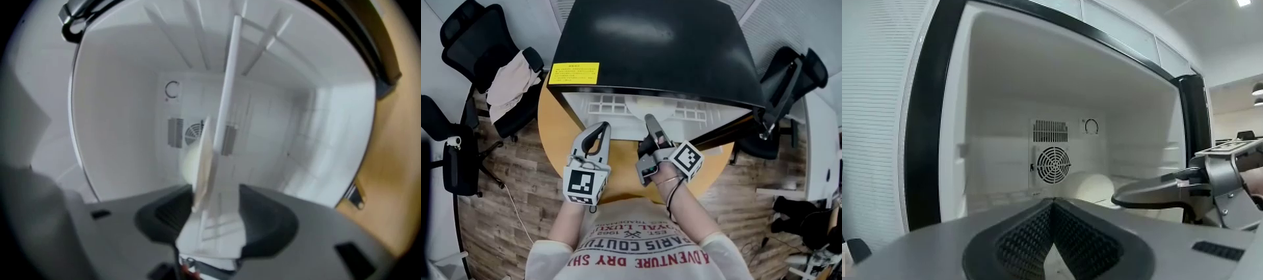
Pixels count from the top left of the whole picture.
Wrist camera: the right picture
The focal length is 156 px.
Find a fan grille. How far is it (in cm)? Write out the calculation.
Location: (1051, 164)
Opposite edges: (1047, 183), (1059, 147)
Size in the image = √((1059 - 1047)² + (183 - 147)²) = 38 px
Physical size ≈ 8.0 cm
Depth = focal length · physical size / size in the image = 156 · 8.0 / 38 = 32.8 cm
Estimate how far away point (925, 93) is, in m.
0.074
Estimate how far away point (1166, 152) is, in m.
0.272
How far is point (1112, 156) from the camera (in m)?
0.391
